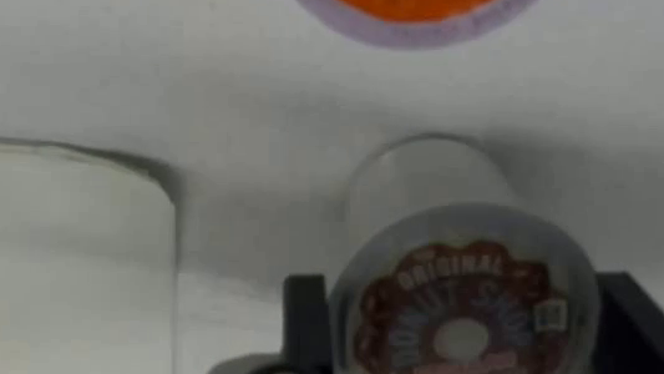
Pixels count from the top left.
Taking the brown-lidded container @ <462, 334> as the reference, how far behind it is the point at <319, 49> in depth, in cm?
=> 3.2 cm.
